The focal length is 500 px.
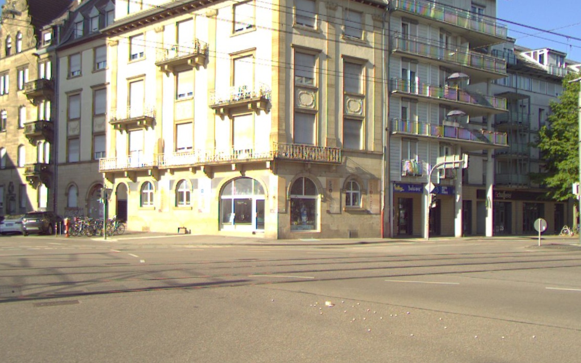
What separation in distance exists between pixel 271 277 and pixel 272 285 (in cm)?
97

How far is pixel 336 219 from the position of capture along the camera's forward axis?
32981 millimetres

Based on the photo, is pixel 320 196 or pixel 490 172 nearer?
pixel 320 196

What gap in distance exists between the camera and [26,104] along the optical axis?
44.8m

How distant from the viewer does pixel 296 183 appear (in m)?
37.7

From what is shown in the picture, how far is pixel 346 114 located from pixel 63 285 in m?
27.6

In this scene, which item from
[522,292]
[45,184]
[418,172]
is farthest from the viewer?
[45,184]

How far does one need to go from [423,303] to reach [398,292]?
896mm

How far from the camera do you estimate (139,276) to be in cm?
961

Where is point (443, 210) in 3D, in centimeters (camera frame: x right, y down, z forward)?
(1321, 243, 4526)

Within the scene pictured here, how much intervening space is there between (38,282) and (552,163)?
50.9 meters

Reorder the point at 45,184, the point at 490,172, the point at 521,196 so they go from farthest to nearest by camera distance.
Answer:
1. the point at 521,196
2. the point at 490,172
3. the point at 45,184

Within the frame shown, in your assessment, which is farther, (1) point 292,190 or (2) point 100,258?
(1) point 292,190

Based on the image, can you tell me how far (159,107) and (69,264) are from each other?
25.8 m

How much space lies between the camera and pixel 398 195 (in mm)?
48658

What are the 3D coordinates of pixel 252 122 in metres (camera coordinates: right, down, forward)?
(-2.42, -3.53, 31.53)

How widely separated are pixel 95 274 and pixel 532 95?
53.2 metres

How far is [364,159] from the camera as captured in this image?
34590mm

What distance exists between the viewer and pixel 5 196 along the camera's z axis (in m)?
46.4

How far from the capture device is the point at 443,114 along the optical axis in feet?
133

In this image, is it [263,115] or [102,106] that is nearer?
[263,115]

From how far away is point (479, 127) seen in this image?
4128cm

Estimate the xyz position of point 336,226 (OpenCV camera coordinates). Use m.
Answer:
(2.91, 2.83, 33.00)
